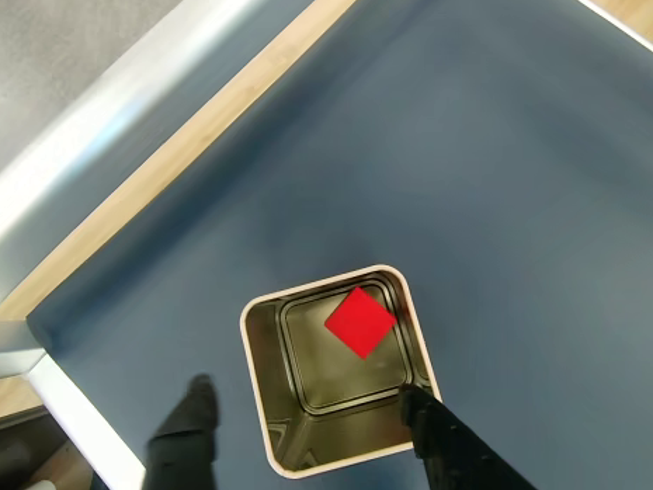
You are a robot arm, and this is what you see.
[INFO] distance from camera to the surface at <440, 284>: 7.9 inches.
[INFO] the surface at <546, 107> depth (from camera): 7.8 inches.
[INFO] viewer distance to the surface at <538, 162>: 7.8 inches.
